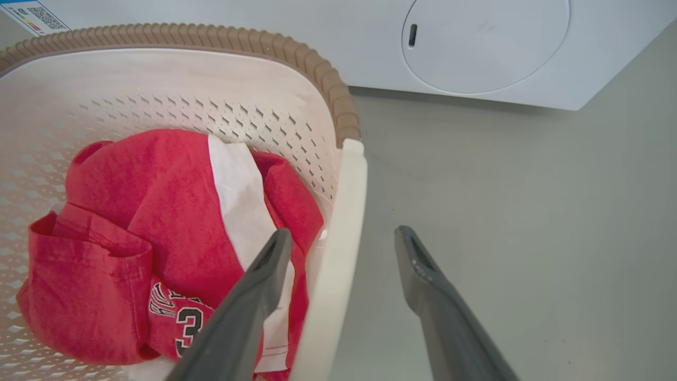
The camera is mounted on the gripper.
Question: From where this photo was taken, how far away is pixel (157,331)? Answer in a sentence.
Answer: Measured from the camera, pixel (157,331) is 0.176 m away.

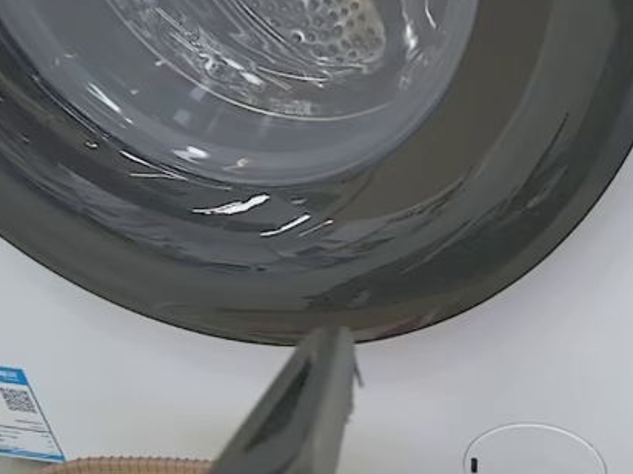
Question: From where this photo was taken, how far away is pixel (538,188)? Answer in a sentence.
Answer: Measured from the camera, pixel (538,188) is 0.399 m away.

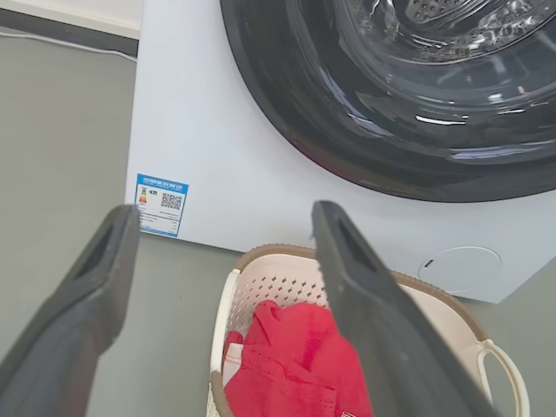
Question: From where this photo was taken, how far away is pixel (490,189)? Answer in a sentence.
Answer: Measured from the camera, pixel (490,189) is 0.500 m away.

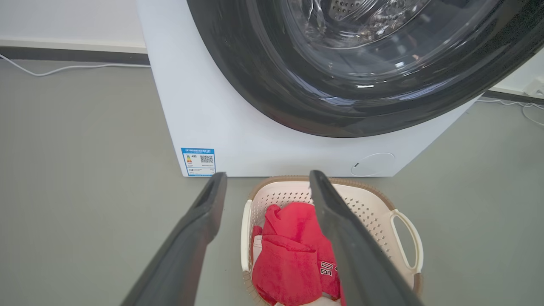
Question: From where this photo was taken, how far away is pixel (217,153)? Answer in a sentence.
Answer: Measured from the camera, pixel (217,153) is 0.469 m away.

